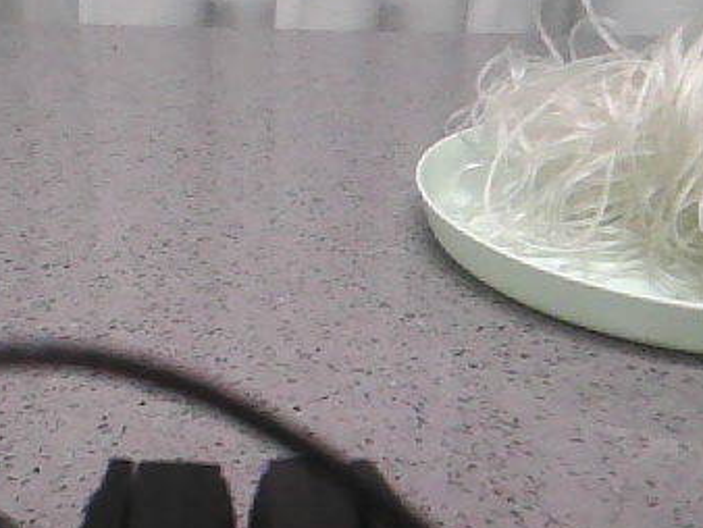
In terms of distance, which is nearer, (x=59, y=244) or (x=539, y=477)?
(x=539, y=477)

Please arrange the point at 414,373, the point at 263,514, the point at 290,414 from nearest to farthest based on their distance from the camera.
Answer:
the point at 263,514 → the point at 290,414 → the point at 414,373

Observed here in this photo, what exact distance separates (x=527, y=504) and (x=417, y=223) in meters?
0.17

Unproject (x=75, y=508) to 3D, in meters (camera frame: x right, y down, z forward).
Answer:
(-0.063, 0.056, 0.229)

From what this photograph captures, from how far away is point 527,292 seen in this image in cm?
33.4

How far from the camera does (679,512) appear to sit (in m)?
0.25

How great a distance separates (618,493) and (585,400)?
1.65 inches

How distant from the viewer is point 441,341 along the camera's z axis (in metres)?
0.32

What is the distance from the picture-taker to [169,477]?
10.5 centimetres

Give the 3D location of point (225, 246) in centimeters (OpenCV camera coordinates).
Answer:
(-4.6, -0.7, 36.9)

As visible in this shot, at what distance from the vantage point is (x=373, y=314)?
0.33 meters

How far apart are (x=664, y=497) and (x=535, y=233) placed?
0.14 meters

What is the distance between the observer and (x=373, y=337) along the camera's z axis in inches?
12.36

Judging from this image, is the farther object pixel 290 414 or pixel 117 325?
pixel 117 325

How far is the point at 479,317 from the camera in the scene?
332 millimetres

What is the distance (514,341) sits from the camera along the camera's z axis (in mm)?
319

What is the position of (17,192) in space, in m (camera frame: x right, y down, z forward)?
(-0.135, -0.029, 0.404)

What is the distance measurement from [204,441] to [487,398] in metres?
0.08

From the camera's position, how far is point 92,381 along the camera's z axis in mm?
279

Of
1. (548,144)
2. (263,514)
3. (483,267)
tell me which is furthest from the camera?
(548,144)

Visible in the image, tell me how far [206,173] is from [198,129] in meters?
0.06

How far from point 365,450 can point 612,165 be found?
6.10 inches
